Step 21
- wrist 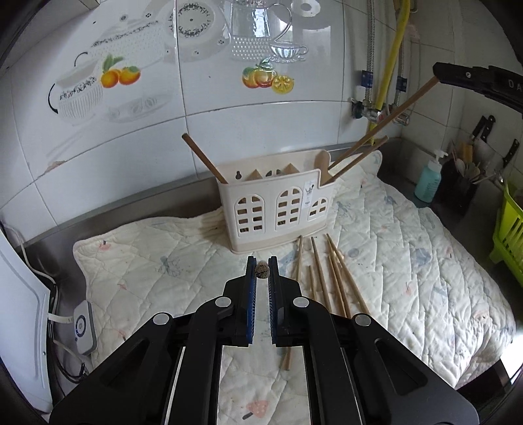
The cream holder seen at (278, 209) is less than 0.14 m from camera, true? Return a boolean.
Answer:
False
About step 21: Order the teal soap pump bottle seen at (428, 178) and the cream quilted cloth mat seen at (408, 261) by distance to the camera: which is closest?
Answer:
The cream quilted cloth mat
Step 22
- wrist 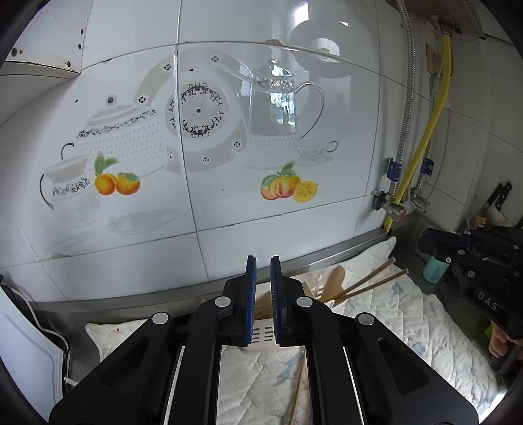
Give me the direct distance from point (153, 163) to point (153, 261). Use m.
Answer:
Approximately 0.152 m
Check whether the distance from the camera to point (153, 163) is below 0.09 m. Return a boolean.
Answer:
False
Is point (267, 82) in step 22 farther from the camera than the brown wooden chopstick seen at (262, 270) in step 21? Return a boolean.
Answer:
True
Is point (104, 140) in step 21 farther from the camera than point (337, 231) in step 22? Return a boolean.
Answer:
False
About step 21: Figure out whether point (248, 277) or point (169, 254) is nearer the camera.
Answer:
Point (248, 277)
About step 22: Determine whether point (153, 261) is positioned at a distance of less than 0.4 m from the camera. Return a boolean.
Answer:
True
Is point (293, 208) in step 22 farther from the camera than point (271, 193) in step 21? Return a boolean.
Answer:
True
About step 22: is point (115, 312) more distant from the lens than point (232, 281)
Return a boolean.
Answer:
True
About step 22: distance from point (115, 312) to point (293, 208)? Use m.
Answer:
Approximately 0.372 m
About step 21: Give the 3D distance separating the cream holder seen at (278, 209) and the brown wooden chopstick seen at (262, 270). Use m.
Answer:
Approximately 0.190 m
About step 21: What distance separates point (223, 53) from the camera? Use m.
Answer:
Approximately 0.238 m
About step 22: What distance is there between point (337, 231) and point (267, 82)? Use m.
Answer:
Approximately 0.315 m
